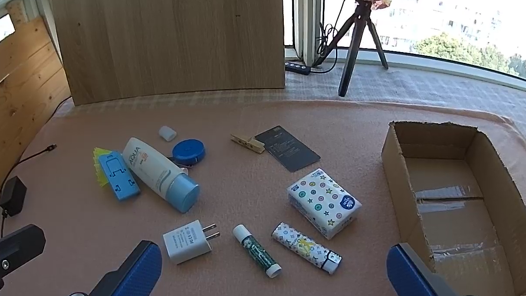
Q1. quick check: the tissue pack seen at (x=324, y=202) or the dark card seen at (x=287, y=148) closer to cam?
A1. The tissue pack.

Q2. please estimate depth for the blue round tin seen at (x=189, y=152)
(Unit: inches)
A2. 15.2 in.

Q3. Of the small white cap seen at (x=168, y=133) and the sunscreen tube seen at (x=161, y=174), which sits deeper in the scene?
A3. The small white cap.

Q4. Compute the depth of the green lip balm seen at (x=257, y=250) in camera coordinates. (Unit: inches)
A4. 10.9 in.

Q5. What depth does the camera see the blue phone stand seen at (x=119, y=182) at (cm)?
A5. 33.6 cm.

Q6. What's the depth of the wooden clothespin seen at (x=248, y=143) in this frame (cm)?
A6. 39.8 cm.

